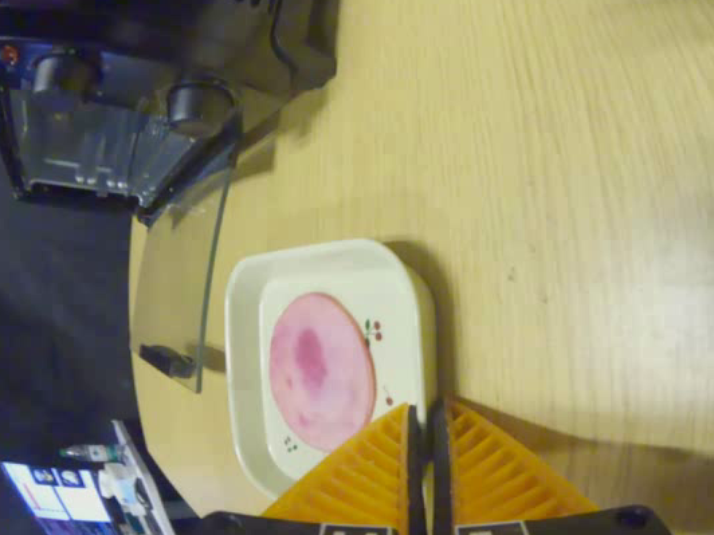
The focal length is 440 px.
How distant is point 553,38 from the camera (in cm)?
11.9

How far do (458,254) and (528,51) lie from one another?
89 mm

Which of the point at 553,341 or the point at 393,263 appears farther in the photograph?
the point at 393,263

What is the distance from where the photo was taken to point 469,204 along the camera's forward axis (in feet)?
0.488

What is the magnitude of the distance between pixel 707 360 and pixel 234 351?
0.714ft

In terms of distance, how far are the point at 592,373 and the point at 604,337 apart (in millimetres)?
13

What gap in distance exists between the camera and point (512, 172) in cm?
13.4

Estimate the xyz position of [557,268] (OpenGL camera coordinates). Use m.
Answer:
(0.060, -0.001, -0.120)

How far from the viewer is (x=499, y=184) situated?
0.453ft

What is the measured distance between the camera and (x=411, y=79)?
177 mm

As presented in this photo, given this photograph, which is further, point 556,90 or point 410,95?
point 410,95

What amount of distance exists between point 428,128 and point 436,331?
9.3 cm

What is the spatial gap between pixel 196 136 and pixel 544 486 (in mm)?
234

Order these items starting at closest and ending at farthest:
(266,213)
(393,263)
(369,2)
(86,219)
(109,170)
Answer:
(393,263) → (369,2) → (266,213) → (109,170) → (86,219)

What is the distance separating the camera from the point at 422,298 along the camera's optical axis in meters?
0.150

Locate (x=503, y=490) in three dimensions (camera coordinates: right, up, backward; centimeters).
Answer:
(3.3, -6.2, -8.7)

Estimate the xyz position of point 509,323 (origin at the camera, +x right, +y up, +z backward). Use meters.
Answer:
(0.049, -0.021, -0.133)

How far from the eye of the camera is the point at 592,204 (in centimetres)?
11.1

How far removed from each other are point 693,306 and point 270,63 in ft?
0.731

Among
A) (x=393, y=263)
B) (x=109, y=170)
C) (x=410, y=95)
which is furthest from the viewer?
(x=109, y=170)

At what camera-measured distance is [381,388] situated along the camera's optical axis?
0.169 meters

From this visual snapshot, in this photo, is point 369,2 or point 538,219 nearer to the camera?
point 538,219

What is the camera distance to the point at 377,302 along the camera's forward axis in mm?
176
